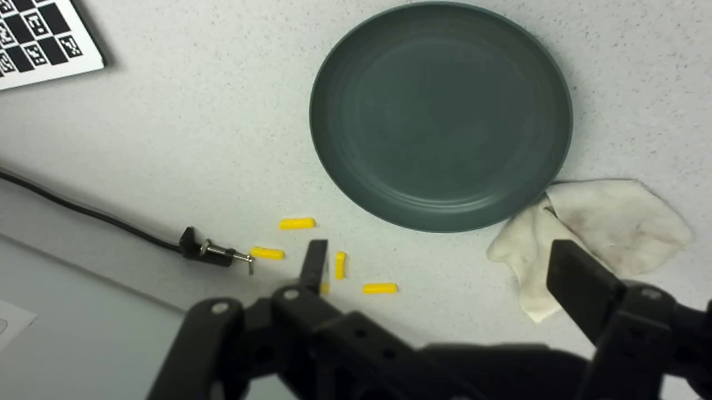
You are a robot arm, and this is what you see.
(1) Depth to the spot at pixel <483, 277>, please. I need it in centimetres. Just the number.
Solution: 55.1
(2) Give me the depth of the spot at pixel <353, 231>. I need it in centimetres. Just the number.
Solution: 56.5
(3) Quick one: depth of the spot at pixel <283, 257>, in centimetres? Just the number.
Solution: 64.0
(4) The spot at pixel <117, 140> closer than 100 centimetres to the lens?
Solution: Yep.
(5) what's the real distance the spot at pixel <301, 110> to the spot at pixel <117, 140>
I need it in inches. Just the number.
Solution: 11.6
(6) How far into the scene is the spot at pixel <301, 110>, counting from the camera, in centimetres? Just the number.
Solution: 46.4
